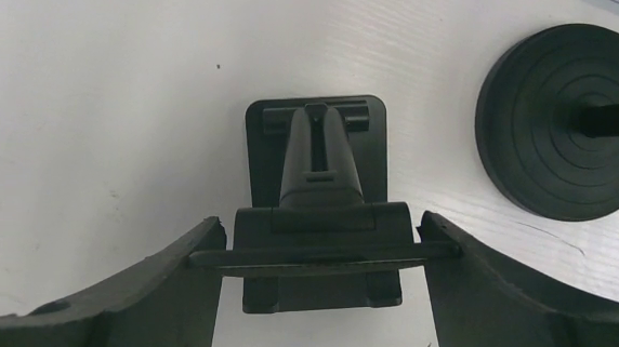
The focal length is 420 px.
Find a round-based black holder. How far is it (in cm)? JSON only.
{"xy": [574, 120], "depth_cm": 23.0}
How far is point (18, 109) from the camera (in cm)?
22.0
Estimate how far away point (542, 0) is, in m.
0.241
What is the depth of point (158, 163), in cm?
22.7
